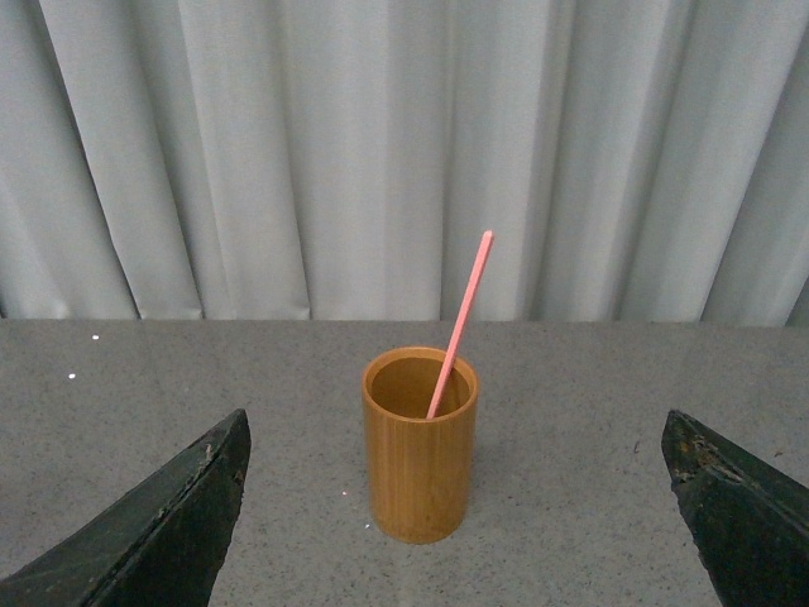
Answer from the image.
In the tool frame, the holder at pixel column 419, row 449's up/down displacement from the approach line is 17.7 cm down.
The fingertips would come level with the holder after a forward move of 16.6 cm.
